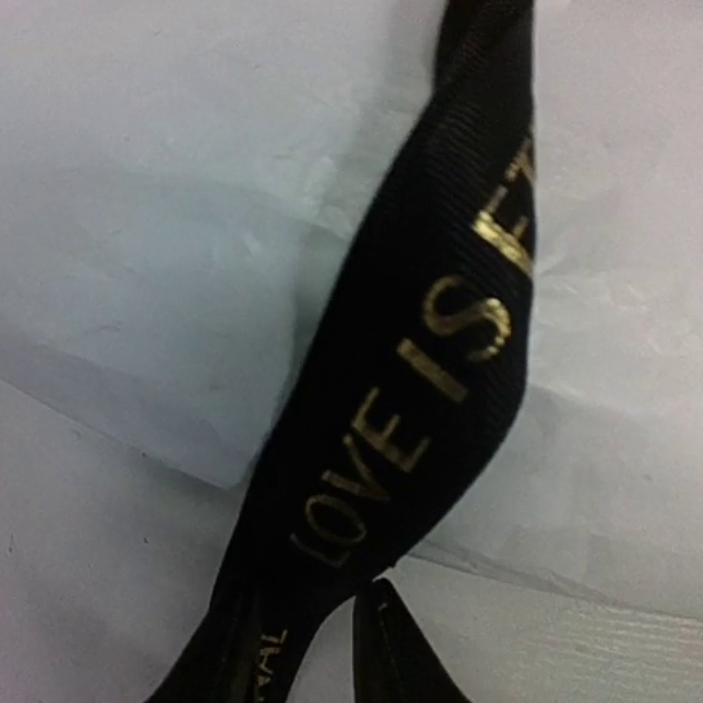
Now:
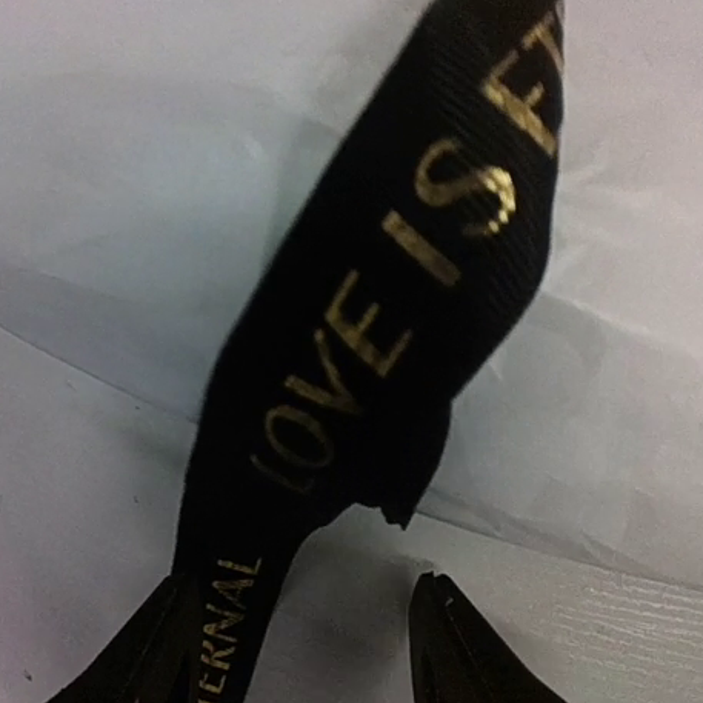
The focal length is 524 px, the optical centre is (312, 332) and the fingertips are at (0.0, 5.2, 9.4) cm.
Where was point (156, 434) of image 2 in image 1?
[164, 485]
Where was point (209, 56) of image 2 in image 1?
[208, 154]
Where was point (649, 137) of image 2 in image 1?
[606, 225]
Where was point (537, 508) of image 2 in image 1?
[507, 549]
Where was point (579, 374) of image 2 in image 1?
[539, 440]
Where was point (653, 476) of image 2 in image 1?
[606, 520]
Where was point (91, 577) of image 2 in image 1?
[102, 610]
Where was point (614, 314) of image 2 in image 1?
[569, 390]
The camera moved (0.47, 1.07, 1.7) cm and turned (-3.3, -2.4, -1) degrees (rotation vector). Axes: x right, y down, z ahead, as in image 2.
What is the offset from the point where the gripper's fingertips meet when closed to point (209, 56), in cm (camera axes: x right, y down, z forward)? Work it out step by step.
In image 1: (208, 154)
Lens distortion: too large to triangulate
Depth by eye ≈ 14.4 cm
Right of the camera ≈ -3.2 cm
Down from the camera ≈ -8.5 cm
From the fingertips = (right, down, depth) - fingertips = (-3.2, -8.5, 14.4) - (0.0, 5.2, 9.4) = (-3.2, -13.7, 5.0) cm
Between the fingers? no
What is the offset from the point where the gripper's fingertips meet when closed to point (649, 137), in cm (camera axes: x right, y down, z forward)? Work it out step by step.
In image 1: (606, 225)
Lens distortion: too large to triangulate
Depth by eye ≈ 9.4 cm
Right of the camera ≈ 7.5 cm
Down from the camera ≈ -4.3 cm
From the fingertips = (right, down, depth) - fingertips = (7.5, -4.3, 9.4) - (0.0, 5.2, 9.4) = (7.5, -9.5, 0.0) cm
Between the fingers? no
